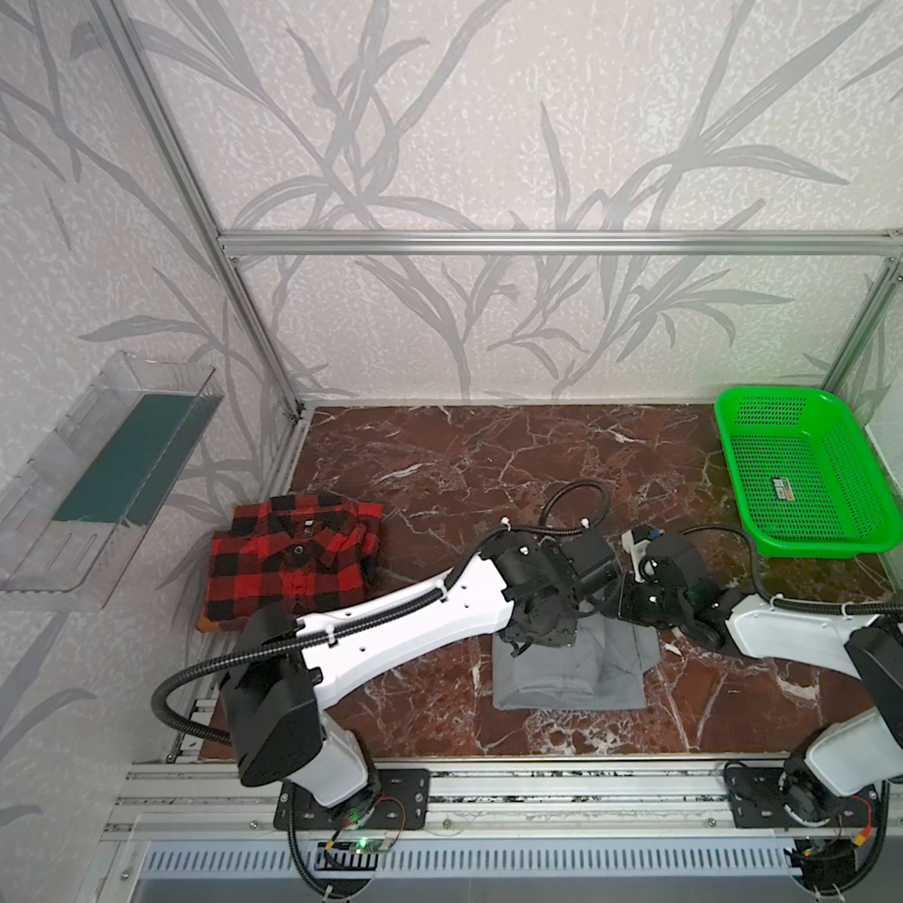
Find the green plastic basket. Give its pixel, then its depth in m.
(807, 484), 1.109 m
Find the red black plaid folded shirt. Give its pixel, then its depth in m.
(281, 547), 0.909 m
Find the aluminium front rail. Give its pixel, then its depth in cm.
(145, 799), 76.9 cm
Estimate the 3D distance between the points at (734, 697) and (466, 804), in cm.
42.3
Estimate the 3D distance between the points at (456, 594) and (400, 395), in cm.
85.7
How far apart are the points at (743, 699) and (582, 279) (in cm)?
77.3
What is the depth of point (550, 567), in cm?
55.1
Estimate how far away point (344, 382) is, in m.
1.251
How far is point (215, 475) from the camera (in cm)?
100.9
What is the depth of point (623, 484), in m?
1.112
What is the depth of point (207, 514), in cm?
98.0
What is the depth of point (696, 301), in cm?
110.3
